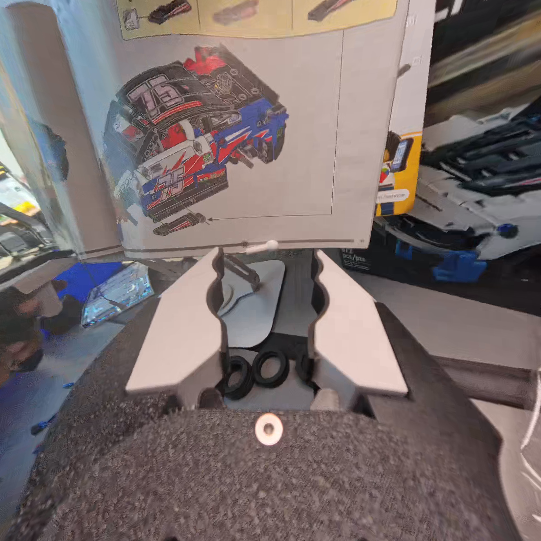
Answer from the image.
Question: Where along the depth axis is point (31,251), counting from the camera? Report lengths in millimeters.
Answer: about 3477 mm

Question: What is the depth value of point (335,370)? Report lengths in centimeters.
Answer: about 6.7 cm

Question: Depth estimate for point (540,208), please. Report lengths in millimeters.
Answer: about 152 mm

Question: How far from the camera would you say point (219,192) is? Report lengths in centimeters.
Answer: about 17.4 cm

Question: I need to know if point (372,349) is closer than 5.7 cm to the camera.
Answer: no

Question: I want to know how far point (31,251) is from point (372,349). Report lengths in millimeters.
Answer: about 5035 mm

